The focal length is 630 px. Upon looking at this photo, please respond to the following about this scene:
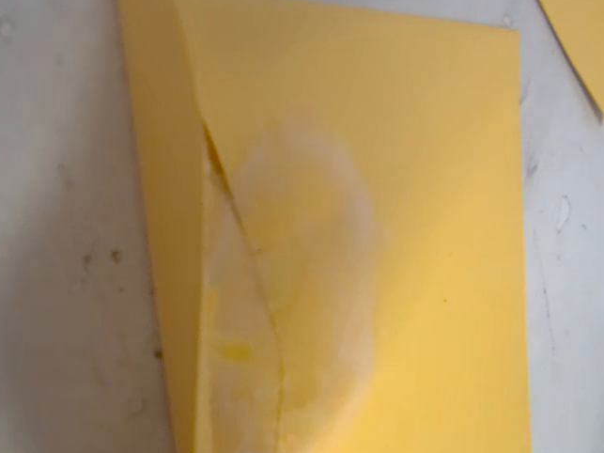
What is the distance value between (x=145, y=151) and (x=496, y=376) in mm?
107

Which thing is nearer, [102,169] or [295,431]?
[102,169]

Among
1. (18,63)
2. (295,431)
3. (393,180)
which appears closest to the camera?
(18,63)

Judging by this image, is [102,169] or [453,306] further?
[453,306]

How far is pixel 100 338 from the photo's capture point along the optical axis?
0.080 meters

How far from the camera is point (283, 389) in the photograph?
10.2 cm

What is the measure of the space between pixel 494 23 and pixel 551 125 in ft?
0.120

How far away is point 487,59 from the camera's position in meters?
0.154

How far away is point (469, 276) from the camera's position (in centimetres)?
14.7

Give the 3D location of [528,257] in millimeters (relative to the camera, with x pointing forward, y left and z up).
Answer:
(173, -57, -9)

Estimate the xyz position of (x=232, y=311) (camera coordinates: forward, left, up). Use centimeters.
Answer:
(9.5, 1.1, -1.2)

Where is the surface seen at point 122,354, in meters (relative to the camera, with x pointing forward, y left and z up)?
(0.083, 0.025, -0.017)

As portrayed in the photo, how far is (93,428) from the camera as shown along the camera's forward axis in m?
0.079

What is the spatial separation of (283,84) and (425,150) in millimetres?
41

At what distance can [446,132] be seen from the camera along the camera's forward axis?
140 millimetres

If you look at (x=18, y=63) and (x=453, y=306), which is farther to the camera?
(x=453, y=306)

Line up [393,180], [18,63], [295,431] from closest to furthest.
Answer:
[18,63]
[295,431]
[393,180]

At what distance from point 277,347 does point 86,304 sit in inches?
1.34

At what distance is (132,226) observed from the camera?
0.278 feet

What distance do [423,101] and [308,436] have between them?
66 mm

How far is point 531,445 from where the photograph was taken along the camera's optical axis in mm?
174

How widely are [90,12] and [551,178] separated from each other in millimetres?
138

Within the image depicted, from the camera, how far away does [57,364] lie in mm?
76
